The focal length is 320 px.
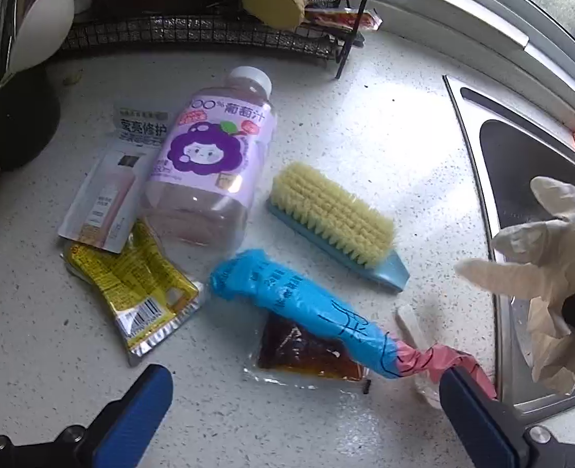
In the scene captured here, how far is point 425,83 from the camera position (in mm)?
315

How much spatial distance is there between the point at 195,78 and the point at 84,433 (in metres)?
0.274

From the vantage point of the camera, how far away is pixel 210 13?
0.232 meters

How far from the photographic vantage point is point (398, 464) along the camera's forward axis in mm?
161

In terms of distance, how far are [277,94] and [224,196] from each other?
146mm

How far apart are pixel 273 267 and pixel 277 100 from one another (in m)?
0.157

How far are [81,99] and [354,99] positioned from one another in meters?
0.255

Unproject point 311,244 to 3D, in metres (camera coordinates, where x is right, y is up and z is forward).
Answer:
(0.016, -0.007, 0.211)

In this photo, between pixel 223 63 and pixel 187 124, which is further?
pixel 223 63

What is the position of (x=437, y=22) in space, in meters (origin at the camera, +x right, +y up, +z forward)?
(0.195, 0.296, 0.322)

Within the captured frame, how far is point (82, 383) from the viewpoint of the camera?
15.0 centimetres

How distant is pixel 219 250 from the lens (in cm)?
19.2

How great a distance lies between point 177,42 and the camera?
27.0 centimetres

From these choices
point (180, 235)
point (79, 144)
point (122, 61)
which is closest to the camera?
point (180, 235)

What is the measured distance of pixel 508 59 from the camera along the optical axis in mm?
339

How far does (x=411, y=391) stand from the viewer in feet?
0.600

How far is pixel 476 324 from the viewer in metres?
0.211

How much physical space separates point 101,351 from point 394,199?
237 millimetres

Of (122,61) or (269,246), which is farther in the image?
(122,61)

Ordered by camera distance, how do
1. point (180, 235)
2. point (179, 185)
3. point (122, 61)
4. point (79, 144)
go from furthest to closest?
point (122, 61), point (79, 144), point (180, 235), point (179, 185)

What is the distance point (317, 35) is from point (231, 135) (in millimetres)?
158

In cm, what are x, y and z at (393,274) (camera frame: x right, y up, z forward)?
(7.1, -2.6, 20.3)

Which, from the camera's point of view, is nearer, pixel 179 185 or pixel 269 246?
pixel 179 185
